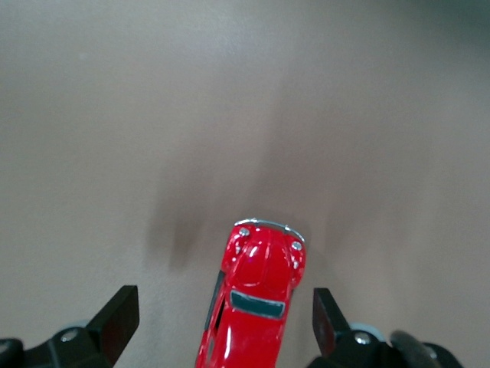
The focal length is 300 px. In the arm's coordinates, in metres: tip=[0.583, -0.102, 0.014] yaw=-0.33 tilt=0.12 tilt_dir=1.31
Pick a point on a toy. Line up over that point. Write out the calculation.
Toy: at (262, 264)
Spot straight below the gripper: (227, 293)
Gap right in the image ≈ 0.019 m
Gap up in the image ≈ 0.018 m
Image right, in the arm's axes = (cos(yaw), sin(yaw)) = (cos(-0.33), sin(-0.33)) = (0.946, -0.324)
Image up, in the arm's axes = (-sin(yaw), cos(yaw)) = (0.324, 0.946)
Move = gap right · image right + gap up · image up = 0.019 · (0.946, -0.324) + 0.018 · (0.324, 0.946) = (0.024, 0.011) m
Target = tip + move = (0.583, -0.102) + (0.024, 0.011) = (0.607, -0.091) m
Distance to move = √(0.024² + 0.011²) = 0.026 m
Lined up before the move (within 0.02 m)? 0.026 ≥ 0.02, so no
